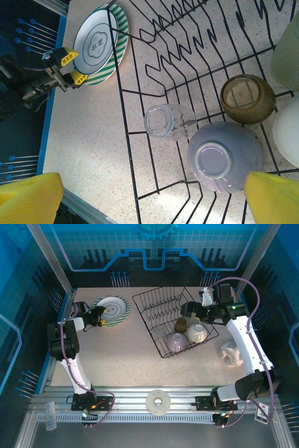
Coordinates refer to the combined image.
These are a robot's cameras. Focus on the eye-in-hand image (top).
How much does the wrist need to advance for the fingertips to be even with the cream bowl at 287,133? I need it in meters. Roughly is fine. 0.12 m
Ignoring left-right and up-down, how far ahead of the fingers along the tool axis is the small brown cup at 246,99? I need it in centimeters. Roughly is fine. 14 cm
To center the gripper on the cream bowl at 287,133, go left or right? right
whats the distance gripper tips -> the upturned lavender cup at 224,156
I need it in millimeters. 184 mm
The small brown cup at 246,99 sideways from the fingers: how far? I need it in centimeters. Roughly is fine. right: 12 cm
